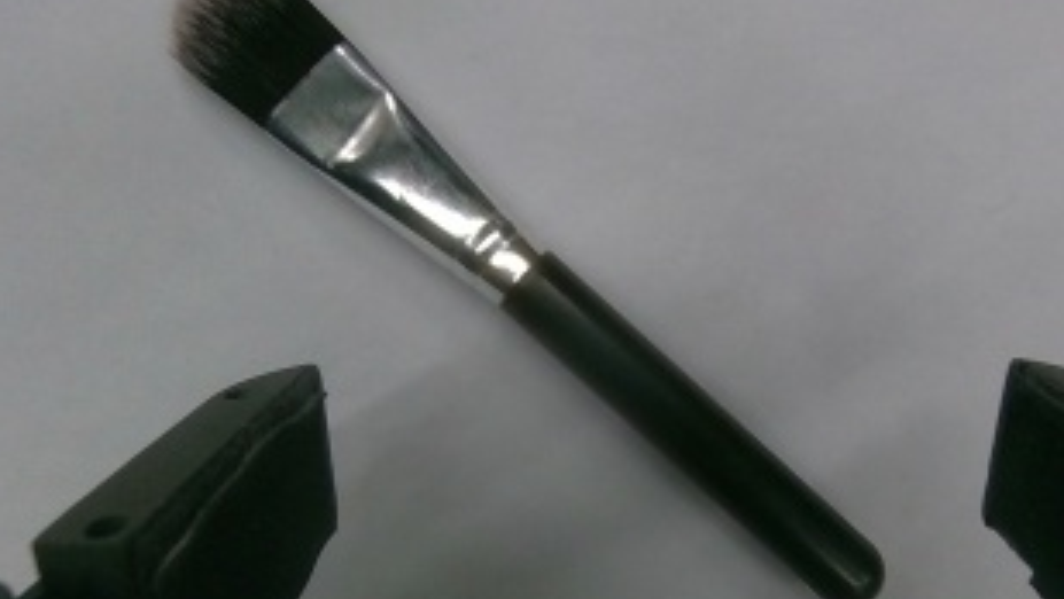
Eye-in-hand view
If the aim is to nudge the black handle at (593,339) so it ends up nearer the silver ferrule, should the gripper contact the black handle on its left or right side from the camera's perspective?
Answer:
right
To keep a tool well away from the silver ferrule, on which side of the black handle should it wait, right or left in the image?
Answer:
right
